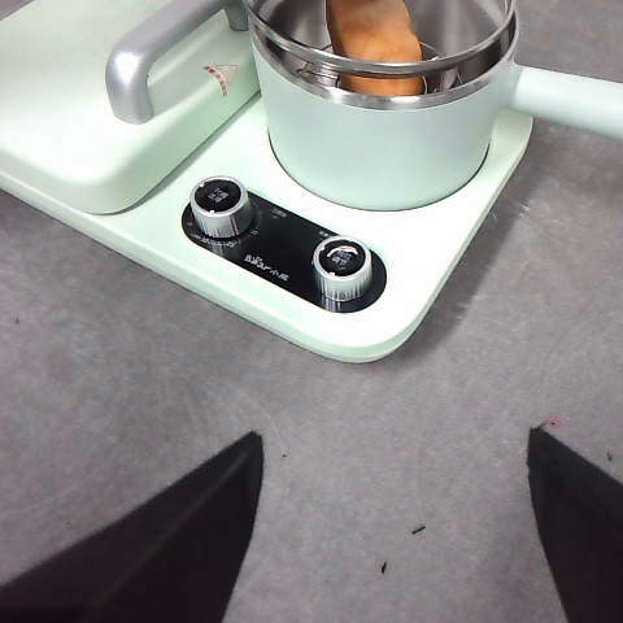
Q: Seen from the camera, to align the gripper with the lid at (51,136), should I move the gripper left or right?
A: left
Q: Would the test x > width / 2 evaluate to true for the lid?
A: no
Q: Which is safer from a crop that removes the bottom part of the photo, the orange-brown potato or the lid?
A: the orange-brown potato
